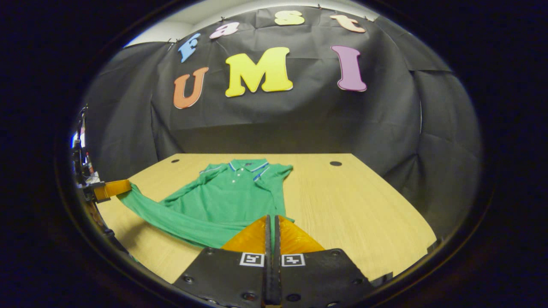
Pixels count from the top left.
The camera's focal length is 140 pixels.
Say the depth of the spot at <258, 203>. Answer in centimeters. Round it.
Around 33 cm.

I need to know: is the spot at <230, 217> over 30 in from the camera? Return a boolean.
False

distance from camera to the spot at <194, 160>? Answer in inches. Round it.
I'd say 26 in.

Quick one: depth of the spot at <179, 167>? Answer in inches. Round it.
The spot at <179, 167> sits about 22 in away.

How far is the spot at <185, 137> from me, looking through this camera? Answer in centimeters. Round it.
Estimated at 73 cm.

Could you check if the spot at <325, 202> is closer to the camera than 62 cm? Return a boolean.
True

